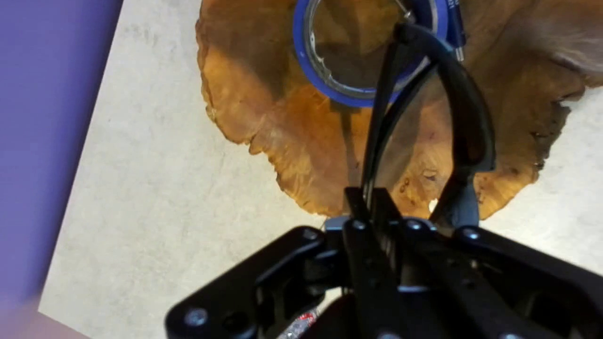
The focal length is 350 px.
Is the surface at (x=33, y=213) or the surface at (x=581, y=183) the nearer one? The surface at (x=581, y=183), I think.
Verify: the surface at (x=93, y=165) has smaller depth from the camera than the surface at (x=88, y=14). Return a boolean. False
Straight-line distance, the surface at (x=93, y=165) to the surface at (x=581, y=183)? About 40.9 cm apart.
What's the distance from my viewpoint to the surface at (x=201, y=189)? Maybe 30.9 cm.
I'd like the distance from the camera to the surface at (x=118, y=118). Roughly 30.1 cm.
